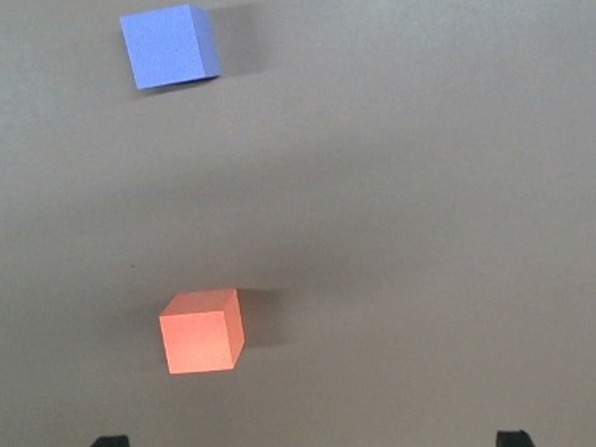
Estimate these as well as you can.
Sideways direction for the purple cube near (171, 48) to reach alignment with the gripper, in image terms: right.
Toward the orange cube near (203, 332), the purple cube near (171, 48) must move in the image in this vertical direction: down.
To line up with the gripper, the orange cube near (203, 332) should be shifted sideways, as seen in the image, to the right.
